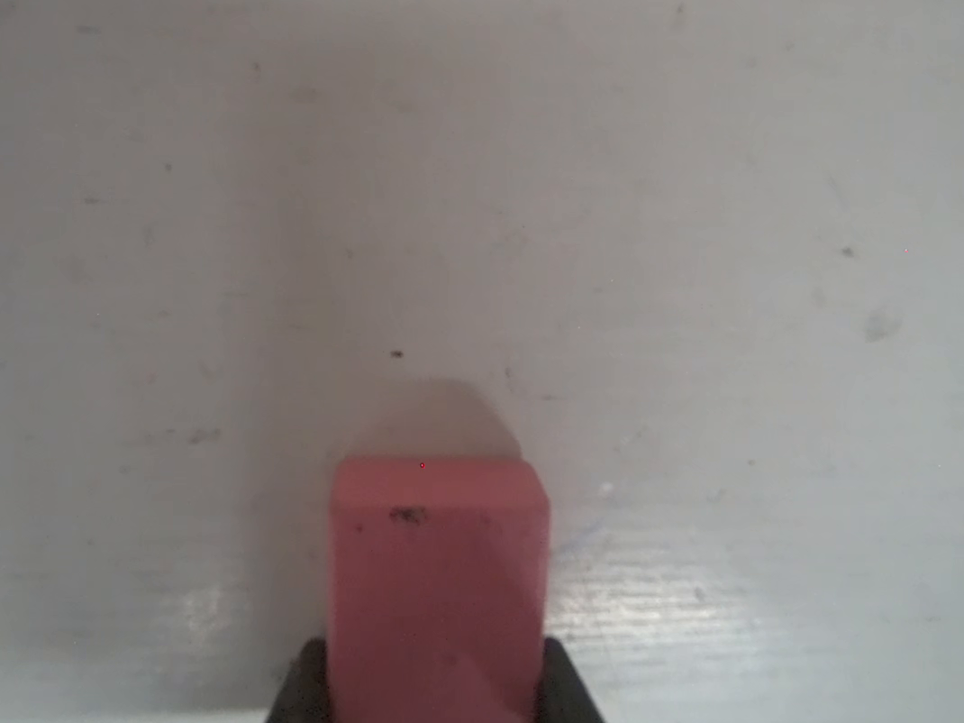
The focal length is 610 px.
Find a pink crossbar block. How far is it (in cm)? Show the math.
Position in the image: (441, 525)
Edge pixels: (328, 666), (540, 669)
Size in pixels = √((540 − 328)² + (669 − 666)²) = 212 px
True size ≈ 2.7 cm
Distance = focal length × true size ÷ size in pixels = 610 × 2.7 ÷ 212 = 7.8 cm
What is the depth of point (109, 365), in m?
0.082
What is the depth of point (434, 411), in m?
0.086
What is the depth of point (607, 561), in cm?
9.2
